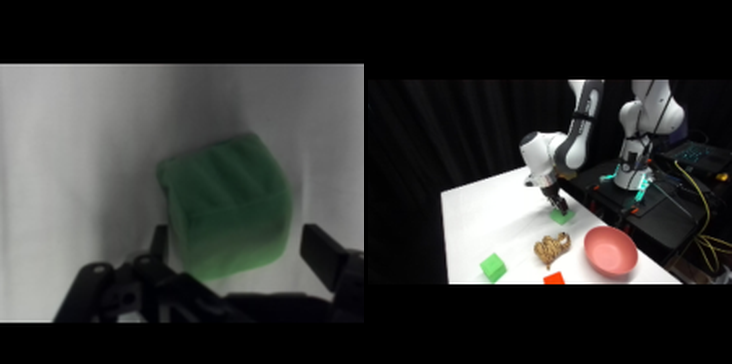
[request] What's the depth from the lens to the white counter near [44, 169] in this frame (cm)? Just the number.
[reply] 18.2
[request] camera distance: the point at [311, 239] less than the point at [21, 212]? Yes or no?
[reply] Yes
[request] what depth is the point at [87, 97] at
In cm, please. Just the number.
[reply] 18.5
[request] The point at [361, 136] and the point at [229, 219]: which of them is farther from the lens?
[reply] point at [361, 136]
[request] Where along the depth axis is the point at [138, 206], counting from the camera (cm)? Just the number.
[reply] 18.7
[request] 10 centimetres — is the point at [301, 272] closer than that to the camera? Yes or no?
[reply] No
